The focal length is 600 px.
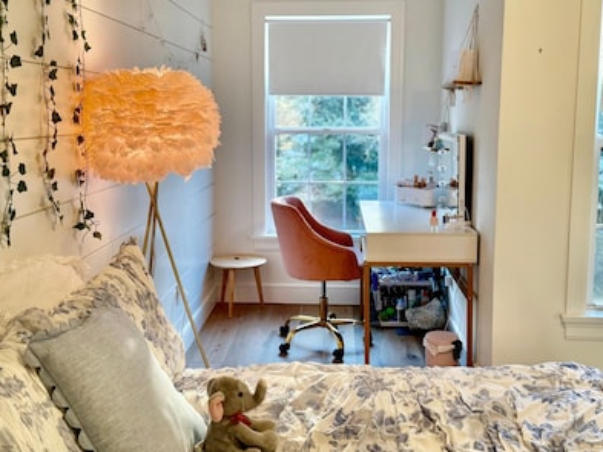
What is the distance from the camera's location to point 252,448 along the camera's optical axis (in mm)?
1562

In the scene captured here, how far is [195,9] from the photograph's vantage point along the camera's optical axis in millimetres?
3787

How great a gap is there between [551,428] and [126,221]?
5.98 ft

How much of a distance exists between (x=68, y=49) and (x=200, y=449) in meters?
1.36

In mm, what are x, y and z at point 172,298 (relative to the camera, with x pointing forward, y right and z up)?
(3256, -694, -385)

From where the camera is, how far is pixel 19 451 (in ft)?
3.49

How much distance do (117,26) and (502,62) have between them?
167 cm

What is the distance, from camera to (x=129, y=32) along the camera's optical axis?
2.57 metres

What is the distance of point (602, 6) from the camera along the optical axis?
2.57 m

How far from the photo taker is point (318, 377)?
1.99 meters

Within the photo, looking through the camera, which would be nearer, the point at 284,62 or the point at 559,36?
the point at 559,36

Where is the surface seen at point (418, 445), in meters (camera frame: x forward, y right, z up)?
(1.64, 0.31, -0.58)

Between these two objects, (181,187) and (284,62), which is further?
(284,62)

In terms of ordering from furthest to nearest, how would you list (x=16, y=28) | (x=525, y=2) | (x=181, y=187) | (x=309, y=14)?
1. (x=309, y=14)
2. (x=181, y=187)
3. (x=525, y=2)
4. (x=16, y=28)

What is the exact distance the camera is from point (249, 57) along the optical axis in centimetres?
437

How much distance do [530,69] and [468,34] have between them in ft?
2.51

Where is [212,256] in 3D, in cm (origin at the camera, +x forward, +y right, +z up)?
(453, -67, -23)

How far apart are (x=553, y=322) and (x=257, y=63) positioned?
2.72 m

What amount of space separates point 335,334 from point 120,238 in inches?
65.3

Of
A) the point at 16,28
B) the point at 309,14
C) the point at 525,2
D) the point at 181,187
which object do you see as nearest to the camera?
the point at 16,28

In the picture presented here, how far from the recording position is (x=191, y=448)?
1.54 metres

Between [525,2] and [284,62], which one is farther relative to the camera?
[284,62]

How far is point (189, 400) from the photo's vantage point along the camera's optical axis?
1813mm
